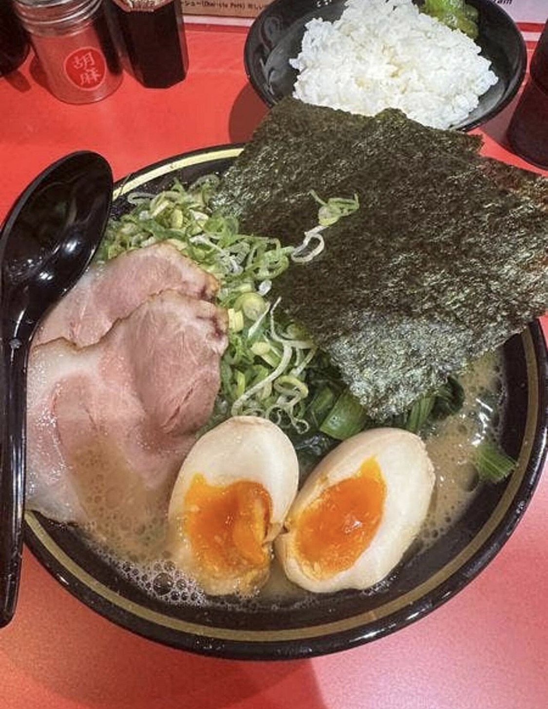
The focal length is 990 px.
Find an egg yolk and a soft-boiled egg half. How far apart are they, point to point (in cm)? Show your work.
Egg yolk: pixel (341, 522), depth ~ 30.1 cm
Soft-boiled egg half: pixel (232, 504), depth ~ 30.3 cm
Difference in the image plane ~ 3.3 cm
Depth difference = 30.3 - 30.1 = 0.2 cm
Total distance = sqrt(difference in the image plane**2 + depth difference**2) = sqrt(3.3**2 + 0.2**2) = 3.3 cm
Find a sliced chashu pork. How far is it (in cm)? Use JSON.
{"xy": [122, 409], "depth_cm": 32.9}
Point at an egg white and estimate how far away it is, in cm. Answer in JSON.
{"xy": [227, 468], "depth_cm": 30.4}
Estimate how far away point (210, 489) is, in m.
0.30
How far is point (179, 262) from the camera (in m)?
0.33
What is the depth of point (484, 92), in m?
0.43
